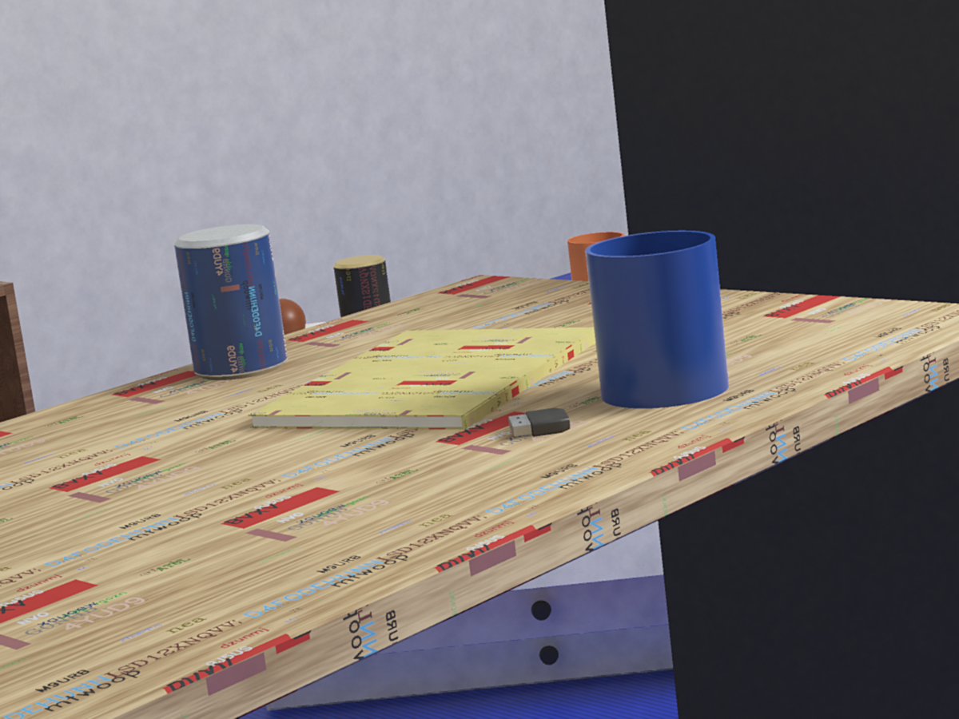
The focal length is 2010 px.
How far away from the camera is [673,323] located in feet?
4.28

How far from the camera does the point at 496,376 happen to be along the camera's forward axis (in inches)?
55.75

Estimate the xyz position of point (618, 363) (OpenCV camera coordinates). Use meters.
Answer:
(0.092, 0.003, 1.323)

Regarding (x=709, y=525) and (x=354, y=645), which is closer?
(x=354, y=645)

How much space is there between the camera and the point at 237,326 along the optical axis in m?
1.54

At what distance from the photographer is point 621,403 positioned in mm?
1330

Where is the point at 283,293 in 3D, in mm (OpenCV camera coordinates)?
(-507, -170, 5196)

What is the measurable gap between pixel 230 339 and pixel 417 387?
19.8cm

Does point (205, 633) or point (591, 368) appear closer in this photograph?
point (205, 633)

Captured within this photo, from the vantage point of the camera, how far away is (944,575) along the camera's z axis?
185.8cm

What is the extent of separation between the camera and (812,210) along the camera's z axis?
1862 mm

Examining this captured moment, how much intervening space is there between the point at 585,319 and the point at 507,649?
1326 millimetres

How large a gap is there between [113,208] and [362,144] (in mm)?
791

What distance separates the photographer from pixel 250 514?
46.95 inches

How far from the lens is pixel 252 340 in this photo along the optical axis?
5.069ft

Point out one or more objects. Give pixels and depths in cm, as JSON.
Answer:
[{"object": "book", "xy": [427, 379], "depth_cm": 143.2}, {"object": "can", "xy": [231, 301], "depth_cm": 153.5}]

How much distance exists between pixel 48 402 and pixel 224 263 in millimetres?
3327

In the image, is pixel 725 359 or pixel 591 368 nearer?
pixel 725 359
